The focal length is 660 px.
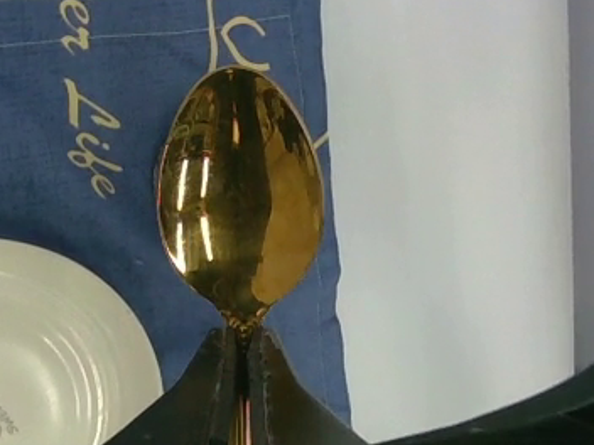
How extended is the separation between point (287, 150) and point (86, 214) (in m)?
0.21

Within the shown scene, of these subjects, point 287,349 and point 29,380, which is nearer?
point 29,380

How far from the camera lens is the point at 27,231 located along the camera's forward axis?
1.014 ft

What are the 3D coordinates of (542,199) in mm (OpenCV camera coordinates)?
(210, -19, 588)

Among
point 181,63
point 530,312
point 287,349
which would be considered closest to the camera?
point 181,63

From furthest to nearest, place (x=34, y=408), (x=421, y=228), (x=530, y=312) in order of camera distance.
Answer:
(x=530, y=312) > (x=421, y=228) > (x=34, y=408)

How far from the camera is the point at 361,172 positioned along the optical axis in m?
0.45

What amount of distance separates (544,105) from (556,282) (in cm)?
16.4

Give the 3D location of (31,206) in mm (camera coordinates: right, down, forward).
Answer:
(-128, -8, 308)

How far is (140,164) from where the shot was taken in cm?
34.6

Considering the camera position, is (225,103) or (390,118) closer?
(225,103)

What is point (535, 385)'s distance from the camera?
62.7 cm

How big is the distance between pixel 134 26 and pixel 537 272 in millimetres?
425

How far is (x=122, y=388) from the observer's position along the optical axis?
1.109 ft

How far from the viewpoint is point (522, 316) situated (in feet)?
1.96

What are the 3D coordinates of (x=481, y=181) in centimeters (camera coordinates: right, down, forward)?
(14.3, -3.2, 53.1)

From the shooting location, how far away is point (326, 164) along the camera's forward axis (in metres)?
0.42

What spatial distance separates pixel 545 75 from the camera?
56.6 centimetres

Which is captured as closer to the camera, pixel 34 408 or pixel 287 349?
pixel 34 408

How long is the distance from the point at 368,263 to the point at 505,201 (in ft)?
0.52

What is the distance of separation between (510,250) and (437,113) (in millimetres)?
152

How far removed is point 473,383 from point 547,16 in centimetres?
30.7

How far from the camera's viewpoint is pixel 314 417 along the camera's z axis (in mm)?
92
